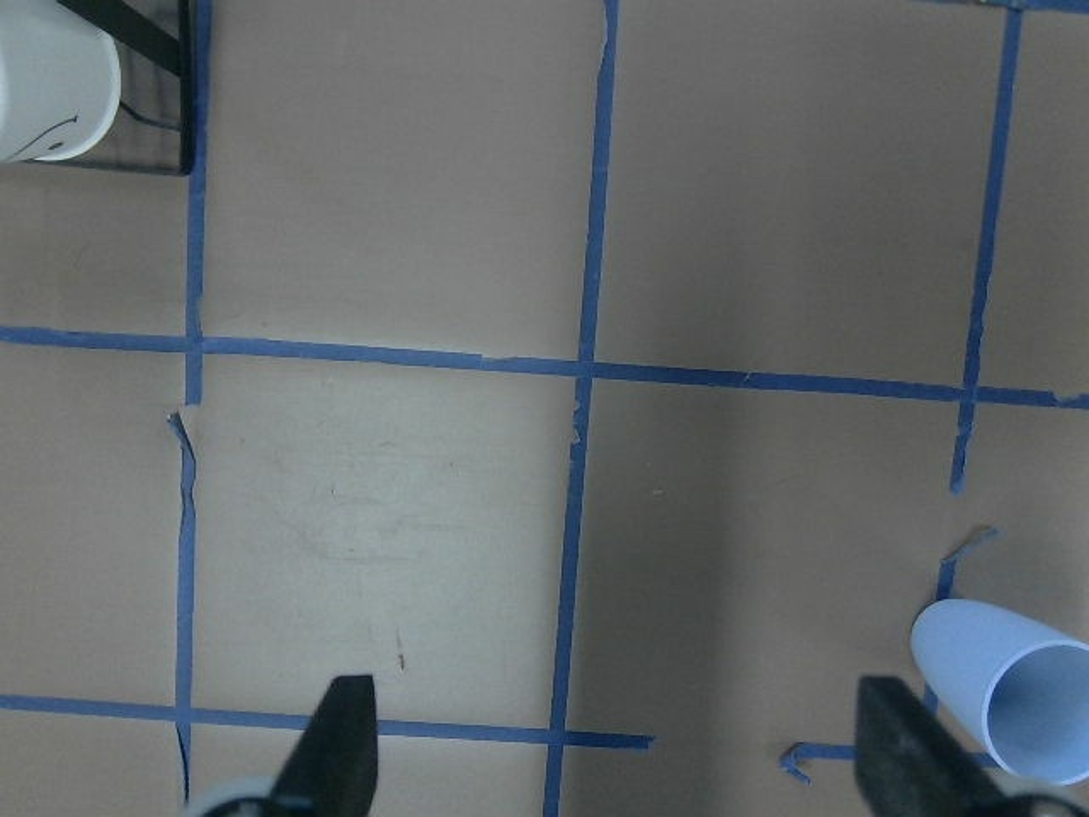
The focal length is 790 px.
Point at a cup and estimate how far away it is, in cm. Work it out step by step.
Location: (984, 654)
Endpoints: (1000, 608), (1000, 766)
Span in the image = 766 - 608 = 158 px
Physical span ≈ 8.7 cm
Depth = focal length × physical span / span in the image = 790 × 8.7 / 158 = 43.5 cm
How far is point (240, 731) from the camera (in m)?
0.508
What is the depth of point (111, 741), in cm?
50.8
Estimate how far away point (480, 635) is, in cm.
50.4
